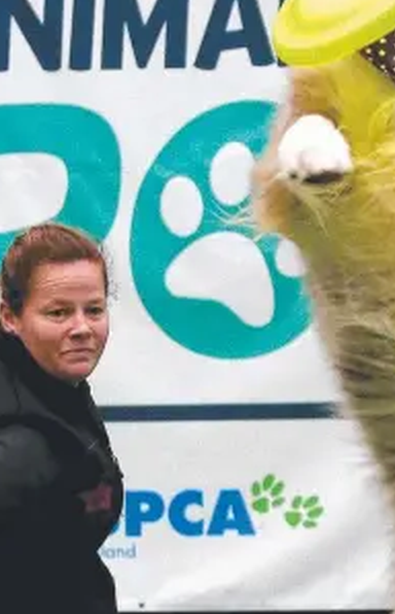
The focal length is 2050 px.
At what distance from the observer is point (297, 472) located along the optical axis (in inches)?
324

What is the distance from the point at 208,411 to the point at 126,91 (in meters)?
1.31

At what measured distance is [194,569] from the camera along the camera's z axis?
8244 millimetres

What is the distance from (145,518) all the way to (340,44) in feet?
18.5

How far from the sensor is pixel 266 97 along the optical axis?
819 cm

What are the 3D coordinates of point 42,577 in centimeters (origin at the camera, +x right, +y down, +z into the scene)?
(-27, 48, 361)

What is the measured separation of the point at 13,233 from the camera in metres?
8.33

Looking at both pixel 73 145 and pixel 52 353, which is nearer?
pixel 52 353

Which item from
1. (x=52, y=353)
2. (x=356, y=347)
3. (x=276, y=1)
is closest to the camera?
(x=356, y=347)

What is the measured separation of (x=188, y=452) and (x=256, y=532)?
42 centimetres

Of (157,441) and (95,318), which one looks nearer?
(95,318)

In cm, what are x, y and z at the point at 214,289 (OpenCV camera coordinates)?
(7, -7, 824)

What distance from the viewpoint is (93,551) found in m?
3.74

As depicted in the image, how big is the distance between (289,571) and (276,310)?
41.5 inches

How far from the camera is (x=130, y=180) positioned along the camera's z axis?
27.1 feet

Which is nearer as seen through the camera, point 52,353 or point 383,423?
point 383,423

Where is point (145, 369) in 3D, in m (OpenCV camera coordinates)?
(-0.21, 0.25, 8.28)

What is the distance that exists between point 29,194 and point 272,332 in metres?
1.13

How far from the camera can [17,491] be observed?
3489mm

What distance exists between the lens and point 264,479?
8.23 meters

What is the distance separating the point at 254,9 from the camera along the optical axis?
820cm

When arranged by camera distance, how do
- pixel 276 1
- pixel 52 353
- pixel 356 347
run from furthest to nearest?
pixel 276 1 > pixel 52 353 > pixel 356 347

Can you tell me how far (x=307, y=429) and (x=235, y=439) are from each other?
294mm
